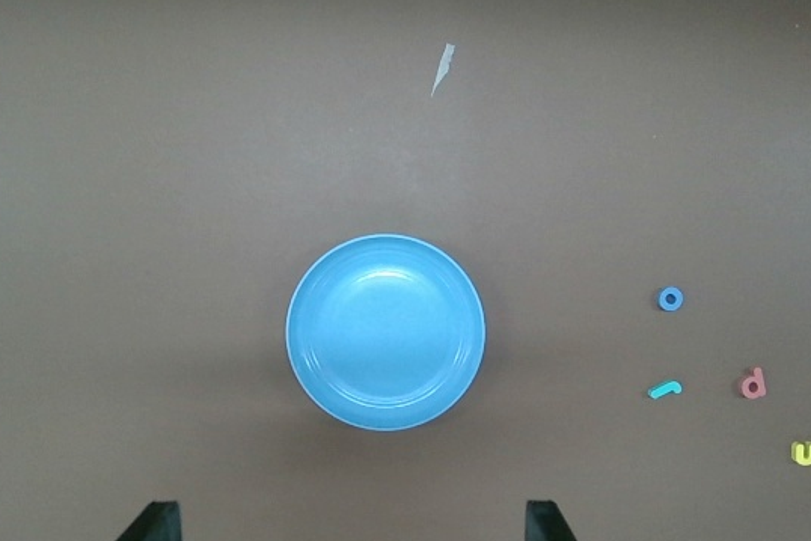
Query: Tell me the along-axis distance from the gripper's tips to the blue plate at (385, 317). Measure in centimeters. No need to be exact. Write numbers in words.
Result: forty-three centimetres
